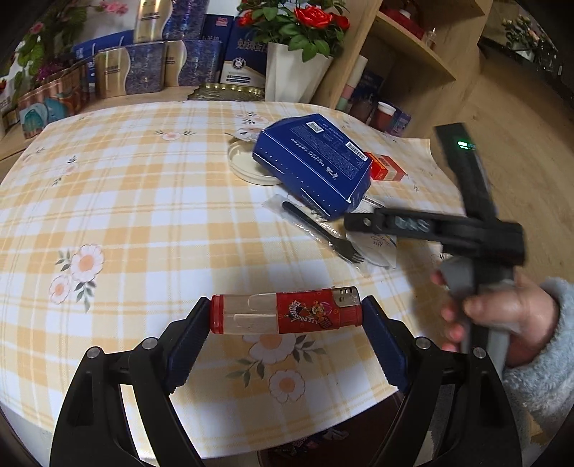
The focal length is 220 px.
Work out how far the spot at pixel [244, 70] is from the camera's viewpoint. Tell me briefly.
572 millimeters, roughly.
What's the camera's distance to the spot at pixel [100, 271]? Tell me briefly.
Somewhere near 135 millimeters.
At what distance from the camera does the spot at pixel [154, 204] appear? Answer in a sentence.
The depth is 194 millimeters.
Judging from the image, how far is the spot at pixel [111, 345] from the spot at pixel [120, 216]? Answer in a sentence.
The distance is about 123 millimeters.
Camera-to-spot at pixel [184, 78] range? Tell me briefly.
Depth: 498 millimeters.
distance from camera to the spot at pixel [109, 154]? Tell me briefly.
Somewhere near 218 millimeters.
